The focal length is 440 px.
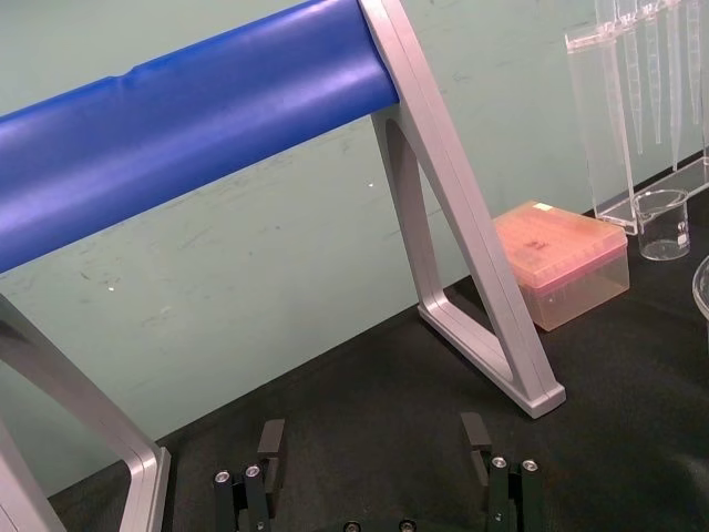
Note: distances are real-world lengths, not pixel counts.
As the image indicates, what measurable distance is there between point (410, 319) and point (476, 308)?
0.060 metres

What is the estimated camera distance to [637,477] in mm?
208

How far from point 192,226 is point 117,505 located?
34.9cm

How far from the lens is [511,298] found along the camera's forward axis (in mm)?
240

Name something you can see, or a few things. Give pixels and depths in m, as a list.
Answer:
- pink box [565,267]: 0.287 m

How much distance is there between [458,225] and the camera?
239 mm

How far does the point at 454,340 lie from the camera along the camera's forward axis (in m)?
0.338

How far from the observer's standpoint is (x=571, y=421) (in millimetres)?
249

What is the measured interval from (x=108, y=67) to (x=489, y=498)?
59.3 cm

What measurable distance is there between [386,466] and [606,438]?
12.7 centimetres

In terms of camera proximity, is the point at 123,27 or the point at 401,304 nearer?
the point at 123,27

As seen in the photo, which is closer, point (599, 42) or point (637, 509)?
point (637, 509)

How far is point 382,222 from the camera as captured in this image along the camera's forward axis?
66.6cm

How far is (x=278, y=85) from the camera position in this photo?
228 millimetres

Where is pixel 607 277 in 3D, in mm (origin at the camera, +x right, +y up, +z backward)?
(173, -8, -304)

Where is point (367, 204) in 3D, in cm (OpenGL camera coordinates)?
(1.3, 9.1, -65.0)

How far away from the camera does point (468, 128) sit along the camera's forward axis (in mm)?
669

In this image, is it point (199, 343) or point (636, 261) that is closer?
point (636, 261)
